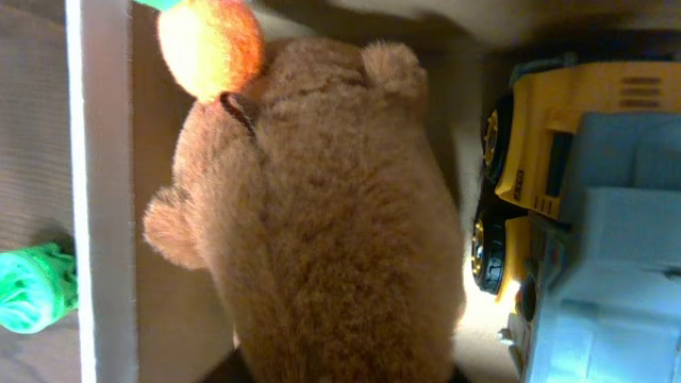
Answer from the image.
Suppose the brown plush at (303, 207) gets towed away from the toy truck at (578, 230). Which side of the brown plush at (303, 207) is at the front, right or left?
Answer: Left
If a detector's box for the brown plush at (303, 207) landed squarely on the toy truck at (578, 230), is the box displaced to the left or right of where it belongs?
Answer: Right
